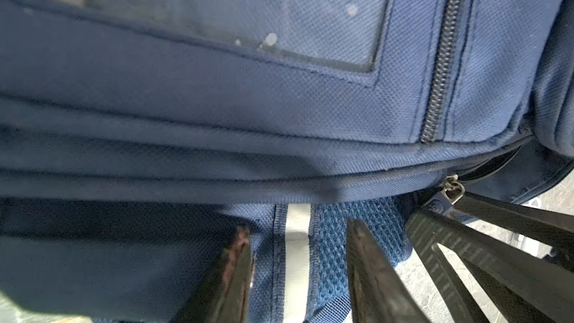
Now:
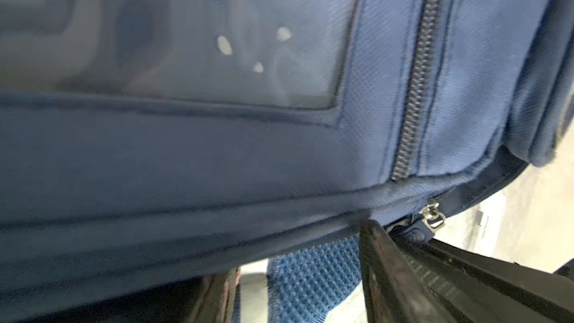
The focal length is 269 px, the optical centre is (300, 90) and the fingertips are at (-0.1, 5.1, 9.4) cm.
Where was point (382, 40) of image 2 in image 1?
[413, 18]
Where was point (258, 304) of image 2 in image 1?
[301, 258]
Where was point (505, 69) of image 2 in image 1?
[525, 48]
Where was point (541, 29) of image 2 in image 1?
[561, 13]
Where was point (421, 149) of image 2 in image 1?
[447, 117]
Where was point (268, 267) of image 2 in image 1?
[309, 227]
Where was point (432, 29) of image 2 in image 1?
[457, 10]
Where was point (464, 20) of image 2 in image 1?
[486, 4]
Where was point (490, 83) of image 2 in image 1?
[511, 60]
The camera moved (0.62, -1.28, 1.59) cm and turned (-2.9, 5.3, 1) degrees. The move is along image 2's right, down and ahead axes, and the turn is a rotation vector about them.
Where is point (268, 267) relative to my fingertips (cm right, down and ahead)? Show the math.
In image 1: (309, 227)
Lens distortion: small
Without the rotation = (309, 227) rotated by (2.9, -5.3, -1) degrees = (286, 210)
Parallax in y = 210 - 267 = -57 px
Pixels from centre = 210 - 90 = 120 px
Depth = (focal length * move down - pixels from centre * move ahead) / parallax = (269 * (-1.28) - 120 * 1.59) / (-57) = (-344.32 - 190.8) / (-57) = -535.12 / (-57) = 9.4 cm
Right of the camera ~ -1.1 cm
Down from the camera ~ 5.8 cm
From the fingertips = (right, down, depth) - fingertips = (-1.1, 5.8, 9.4) - (-0.1, 5.1, 9.4) = (-1.0, 0.7, 0.0) cm
Between the fingers? yes
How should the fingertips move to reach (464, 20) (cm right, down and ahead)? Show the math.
In image 1: (486, 4)
Lens distortion: small, but non-square pixels can throw off triangulation
Estimated depth ~ 8.0 cm
Right of the camera ~ 4.9 cm
Down from the camera ~ -1.9 cm
From the fingertips = (right, down, depth) - fingertips = (4.9, -1.9, 8.0) - (-0.1, 5.1, 9.4) = (5.0, -7.0, -1.4) cm
Between the fingers? no
